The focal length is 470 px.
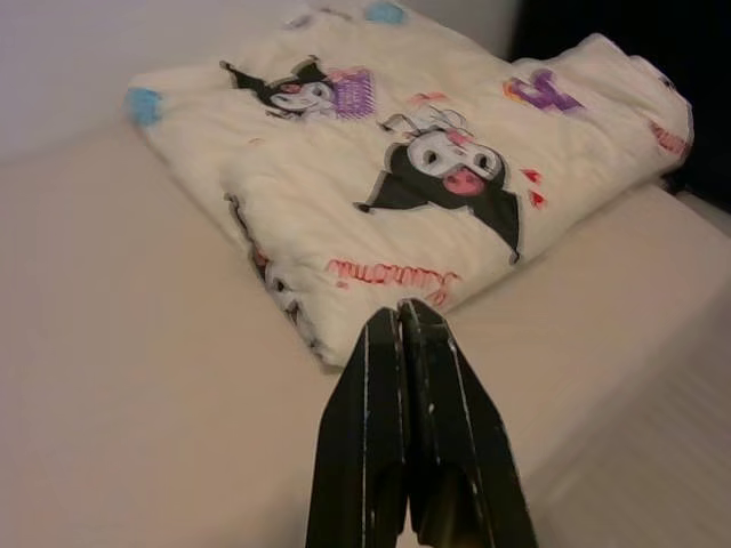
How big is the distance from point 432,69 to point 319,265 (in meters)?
0.537

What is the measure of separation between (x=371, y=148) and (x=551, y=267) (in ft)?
0.914

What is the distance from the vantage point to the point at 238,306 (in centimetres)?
55.2

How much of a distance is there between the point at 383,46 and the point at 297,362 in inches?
26.24

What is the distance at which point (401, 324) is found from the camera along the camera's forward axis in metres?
0.098

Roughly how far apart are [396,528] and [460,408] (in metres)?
0.020

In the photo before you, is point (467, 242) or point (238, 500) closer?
point (238, 500)

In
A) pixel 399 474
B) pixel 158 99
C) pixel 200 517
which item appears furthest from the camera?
pixel 158 99

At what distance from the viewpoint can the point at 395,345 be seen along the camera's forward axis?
0.290 ft

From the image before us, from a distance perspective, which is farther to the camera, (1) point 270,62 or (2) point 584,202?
(1) point 270,62

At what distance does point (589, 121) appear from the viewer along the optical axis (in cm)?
64.3

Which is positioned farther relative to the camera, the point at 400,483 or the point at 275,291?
the point at 275,291

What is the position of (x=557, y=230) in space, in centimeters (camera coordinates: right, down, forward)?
(24.1, -5.6, 60.0)

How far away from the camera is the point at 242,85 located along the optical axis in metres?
0.817

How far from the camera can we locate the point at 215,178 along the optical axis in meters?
0.651

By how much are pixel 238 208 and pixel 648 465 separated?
838 millimetres

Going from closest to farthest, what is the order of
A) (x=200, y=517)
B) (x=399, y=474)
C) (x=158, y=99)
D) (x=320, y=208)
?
(x=399, y=474) < (x=200, y=517) < (x=320, y=208) < (x=158, y=99)

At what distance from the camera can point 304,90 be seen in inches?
32.43

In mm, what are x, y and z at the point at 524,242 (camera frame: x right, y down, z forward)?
(187, -38, 564)

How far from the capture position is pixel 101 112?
2.678 feet

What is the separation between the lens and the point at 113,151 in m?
0.780

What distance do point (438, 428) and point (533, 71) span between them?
0.773 meters

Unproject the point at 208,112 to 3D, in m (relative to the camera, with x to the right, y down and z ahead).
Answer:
(-0.259, -0.261, 0.758)
